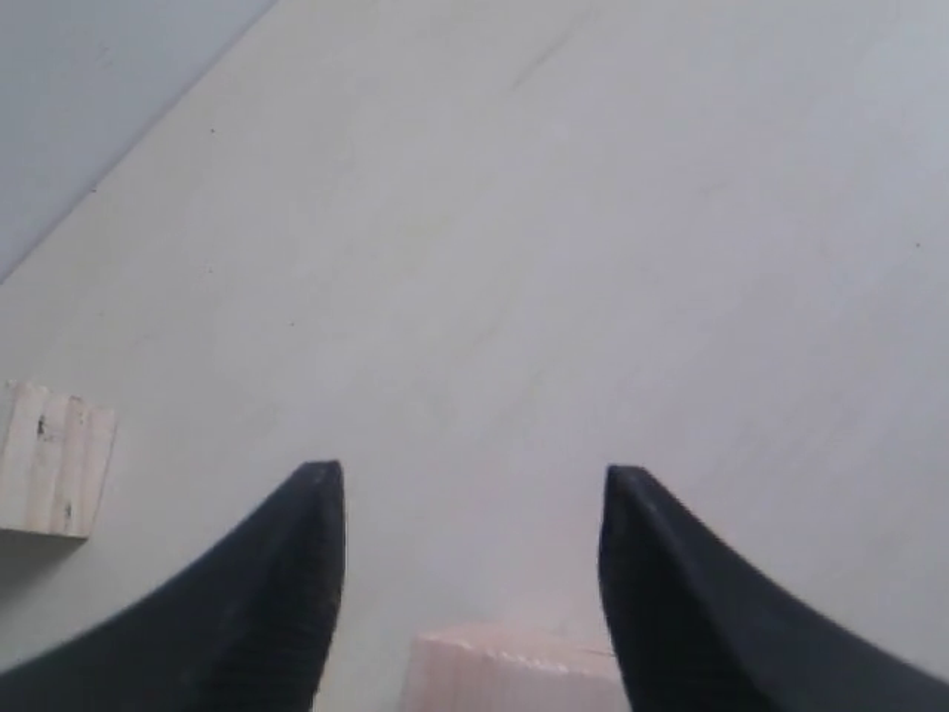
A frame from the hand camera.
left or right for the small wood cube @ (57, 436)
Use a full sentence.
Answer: Horizontally, the small wood cube @ (57, 436) is offset from the gripper to the left.
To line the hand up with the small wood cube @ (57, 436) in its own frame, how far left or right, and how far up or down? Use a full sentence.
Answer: The in-plane displacement from the gripper axis to the small wood cube @ (57, 436) amounts to 0.152 meters to the left and 0.060 meters down.
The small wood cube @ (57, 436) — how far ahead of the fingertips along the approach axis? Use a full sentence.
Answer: The along-axis distance from the fingertips to the small wood cube @ (57, 436) works out to 0.134 meters.
